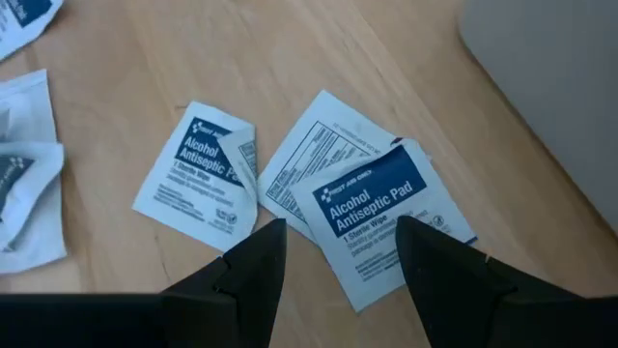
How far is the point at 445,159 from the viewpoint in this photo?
11.6 centimetres

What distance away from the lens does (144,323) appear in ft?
0.118

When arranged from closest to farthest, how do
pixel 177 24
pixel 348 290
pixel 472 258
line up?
1. pixel 472 258
2. pixel 348 290
3. pixel 177 24

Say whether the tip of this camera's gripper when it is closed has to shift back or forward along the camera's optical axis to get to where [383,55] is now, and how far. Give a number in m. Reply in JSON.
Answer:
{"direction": "forward", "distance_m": 0.021}

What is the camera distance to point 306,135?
122 mm

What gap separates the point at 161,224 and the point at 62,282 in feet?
0.143

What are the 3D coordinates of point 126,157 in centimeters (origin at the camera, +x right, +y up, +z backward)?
(-7.7, 0.7, -13.0)

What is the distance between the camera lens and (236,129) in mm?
128

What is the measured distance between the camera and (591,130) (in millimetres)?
90

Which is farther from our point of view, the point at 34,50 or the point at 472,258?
the point at 34,50

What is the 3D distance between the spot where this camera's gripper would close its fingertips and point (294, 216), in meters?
0.018

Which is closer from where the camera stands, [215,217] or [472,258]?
[472,258]

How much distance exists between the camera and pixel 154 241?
12.0cm

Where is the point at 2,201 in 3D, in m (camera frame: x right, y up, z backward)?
(-0.121, -0.011, -0.122)

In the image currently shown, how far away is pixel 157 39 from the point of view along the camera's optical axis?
0.473 ft

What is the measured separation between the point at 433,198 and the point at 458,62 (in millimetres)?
58

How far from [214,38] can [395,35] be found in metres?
0.079

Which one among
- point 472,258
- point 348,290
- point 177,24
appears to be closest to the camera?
point 472,258

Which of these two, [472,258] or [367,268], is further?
[367,268]

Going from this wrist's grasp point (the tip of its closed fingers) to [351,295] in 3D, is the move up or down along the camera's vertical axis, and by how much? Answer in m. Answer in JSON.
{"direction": "down", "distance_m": 0.023}

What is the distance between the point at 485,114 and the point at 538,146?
2.2 centimetres

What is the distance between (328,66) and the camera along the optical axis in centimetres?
13.1

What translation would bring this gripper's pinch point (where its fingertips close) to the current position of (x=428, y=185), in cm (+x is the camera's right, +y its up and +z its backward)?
(3.1, 1.4, -0.3)

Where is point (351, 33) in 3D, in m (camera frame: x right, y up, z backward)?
(0.017, 0.060, -0.134)

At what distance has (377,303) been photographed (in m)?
0.106

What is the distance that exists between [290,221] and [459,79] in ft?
0.283

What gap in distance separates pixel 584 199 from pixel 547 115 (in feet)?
0.107
